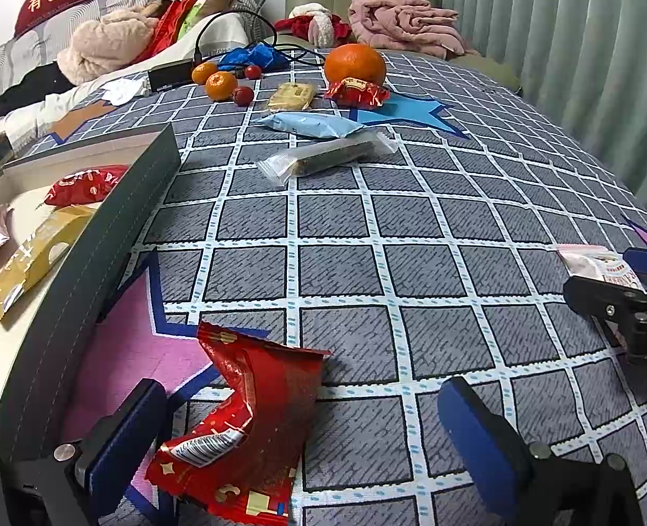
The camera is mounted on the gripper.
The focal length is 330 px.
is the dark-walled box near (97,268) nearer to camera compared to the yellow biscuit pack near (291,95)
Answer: yes
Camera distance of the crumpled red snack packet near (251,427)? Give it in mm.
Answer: About 73 millimetres from the camera.
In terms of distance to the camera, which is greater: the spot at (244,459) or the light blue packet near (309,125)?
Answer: The light blue packet near (309,125) is further.
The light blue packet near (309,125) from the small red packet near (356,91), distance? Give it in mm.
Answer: Somewhere around 96 millimetres.
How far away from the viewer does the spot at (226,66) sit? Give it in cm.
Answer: 40.6 centimetres from the camera.
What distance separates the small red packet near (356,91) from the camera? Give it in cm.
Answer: 28.6 centimetres from the camera.
